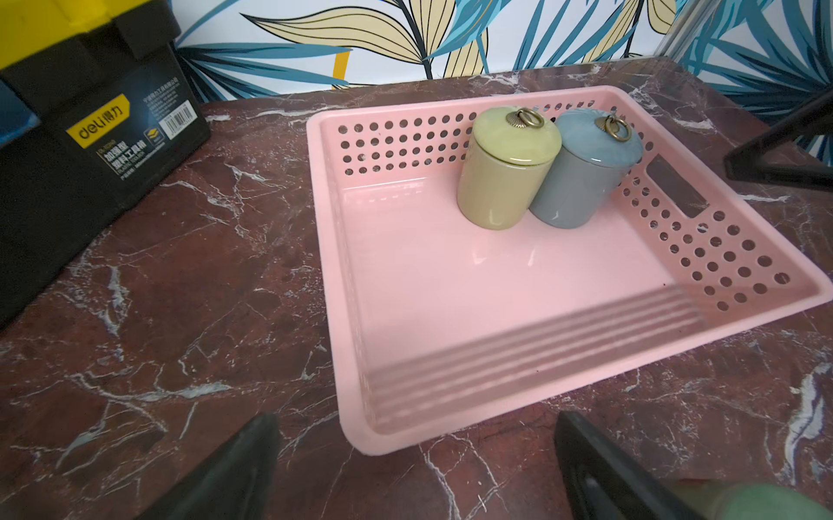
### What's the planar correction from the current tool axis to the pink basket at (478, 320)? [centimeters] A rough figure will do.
6 cm right, then 7 cm down

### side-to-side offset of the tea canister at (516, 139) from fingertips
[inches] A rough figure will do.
3 in right

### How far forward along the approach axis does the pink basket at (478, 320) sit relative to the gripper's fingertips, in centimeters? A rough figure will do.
~14 cm

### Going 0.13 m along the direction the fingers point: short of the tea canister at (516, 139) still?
yes

